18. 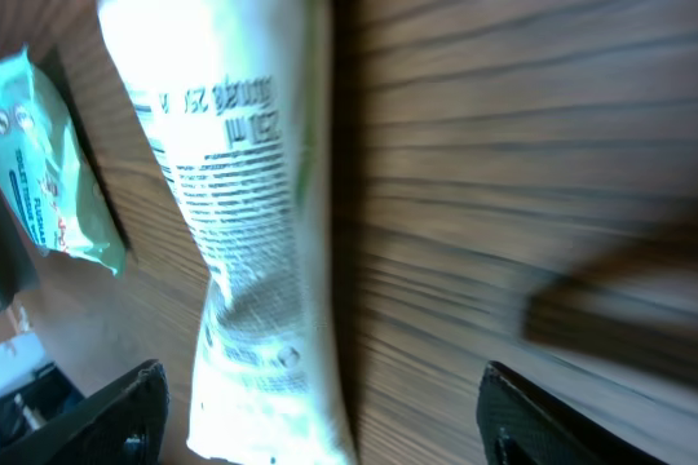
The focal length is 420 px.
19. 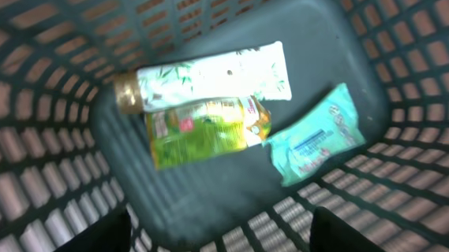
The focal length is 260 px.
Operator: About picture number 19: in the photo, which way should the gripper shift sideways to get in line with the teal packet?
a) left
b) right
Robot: b) right
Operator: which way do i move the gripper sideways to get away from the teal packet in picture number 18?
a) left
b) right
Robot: b) right
